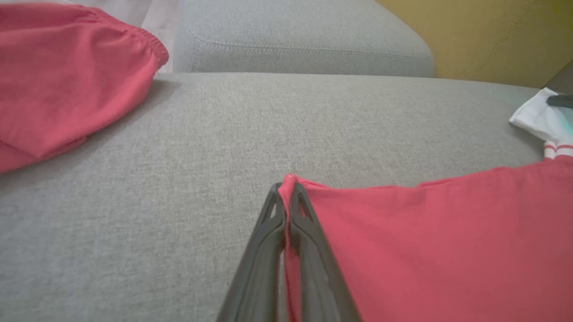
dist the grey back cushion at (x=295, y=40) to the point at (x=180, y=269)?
0.395 m

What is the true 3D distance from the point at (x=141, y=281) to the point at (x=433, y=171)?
0.190 m

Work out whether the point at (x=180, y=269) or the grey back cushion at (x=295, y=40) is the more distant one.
the grey back cushion at (x=295, y=40)

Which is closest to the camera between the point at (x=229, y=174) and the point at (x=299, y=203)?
the point at (x=299, y=203)

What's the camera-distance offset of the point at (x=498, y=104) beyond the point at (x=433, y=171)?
0.100 m

